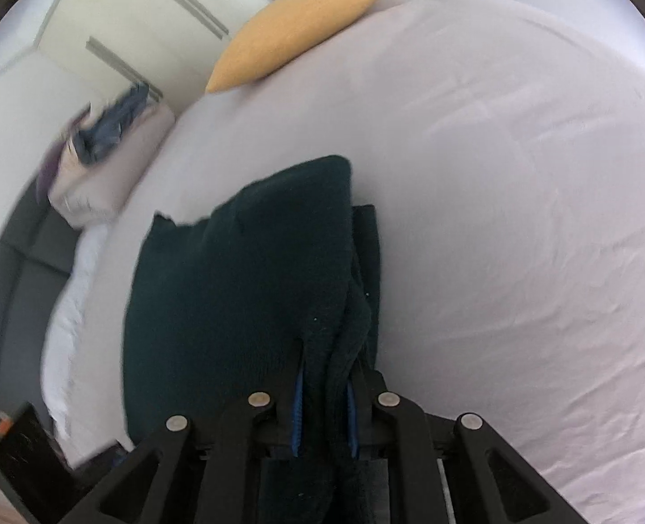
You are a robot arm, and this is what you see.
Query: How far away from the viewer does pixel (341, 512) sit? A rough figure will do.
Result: Approximately 3 in.
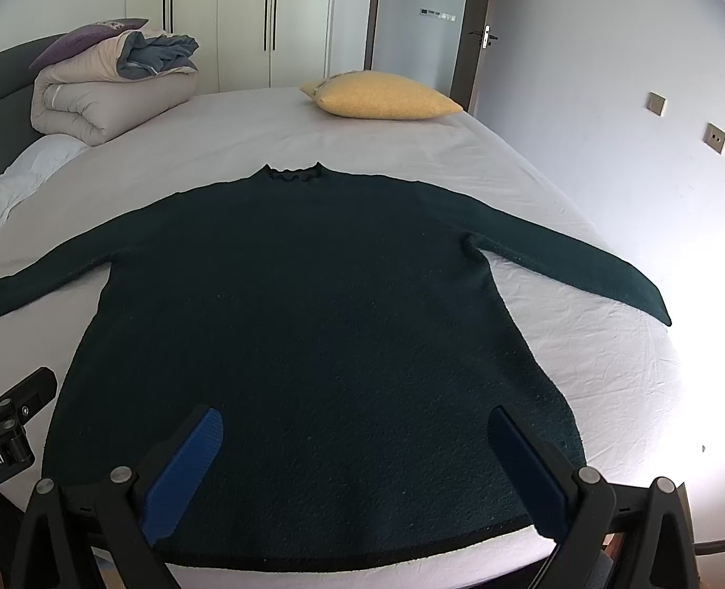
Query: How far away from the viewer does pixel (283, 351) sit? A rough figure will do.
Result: Approximately 10 in.
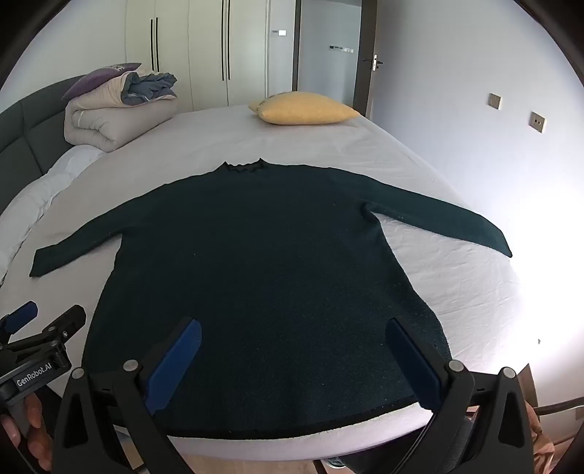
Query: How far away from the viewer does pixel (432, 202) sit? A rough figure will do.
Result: Approximately 16 in.
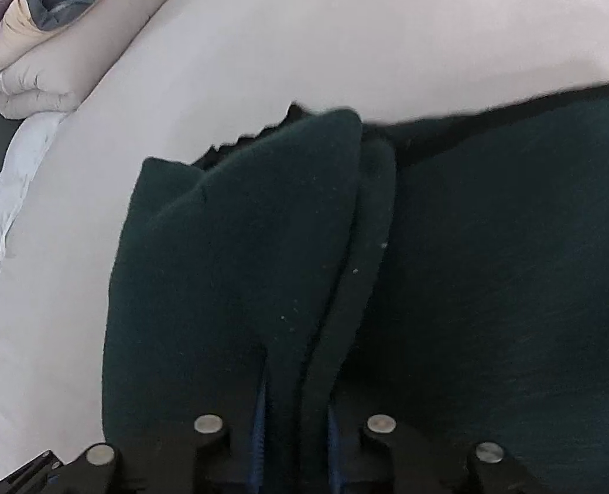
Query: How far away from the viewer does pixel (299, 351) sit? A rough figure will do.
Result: Approximately 4 in.
